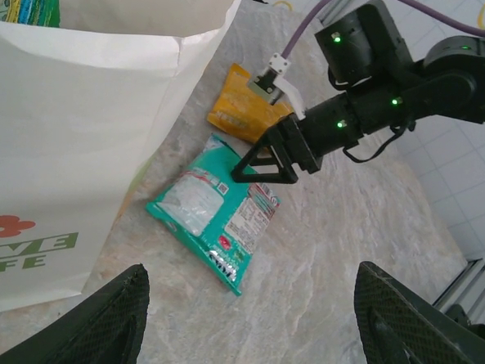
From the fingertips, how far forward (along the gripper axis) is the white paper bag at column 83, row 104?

About 2.1 centimeters, forward only.

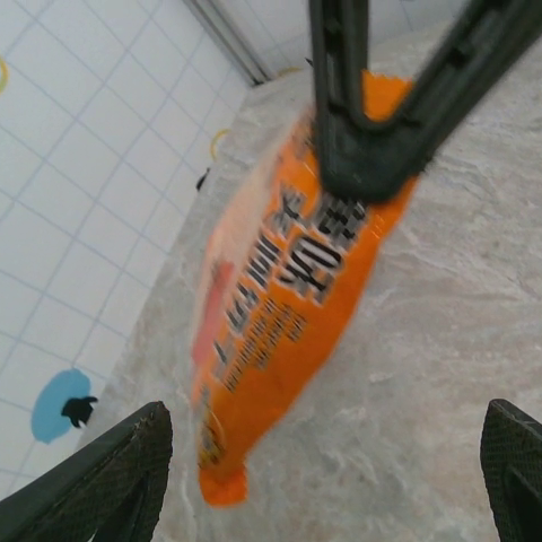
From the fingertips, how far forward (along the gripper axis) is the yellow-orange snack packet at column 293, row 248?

About 1.3 centimeters, forward only.

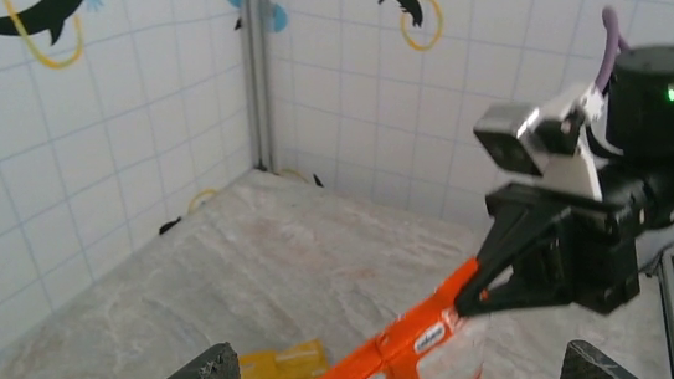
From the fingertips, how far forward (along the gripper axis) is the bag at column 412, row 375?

About 13.4 centimeters, forward only.

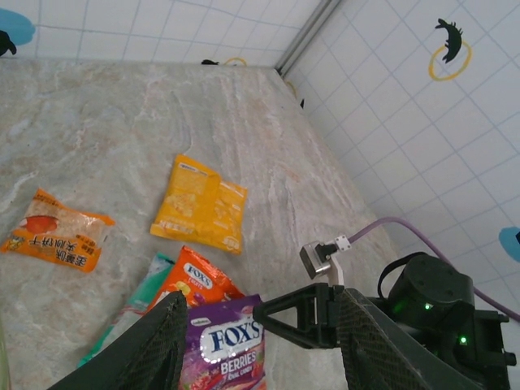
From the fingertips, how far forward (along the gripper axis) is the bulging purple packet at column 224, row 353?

About 14.8 centimeters, forward only.

